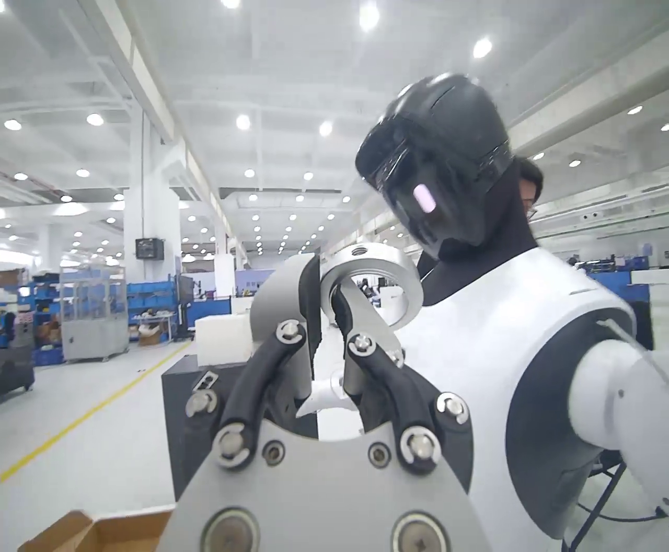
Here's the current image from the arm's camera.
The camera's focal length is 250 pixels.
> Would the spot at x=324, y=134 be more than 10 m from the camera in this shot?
no
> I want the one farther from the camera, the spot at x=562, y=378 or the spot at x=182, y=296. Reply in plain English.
The spot at x=182, y=296 lies farther out.
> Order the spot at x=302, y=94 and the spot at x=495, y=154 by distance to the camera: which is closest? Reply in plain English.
The spot at x=495, y=154.
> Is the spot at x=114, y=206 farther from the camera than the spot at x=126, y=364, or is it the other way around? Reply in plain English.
The spot at x=114, y=206 is further.
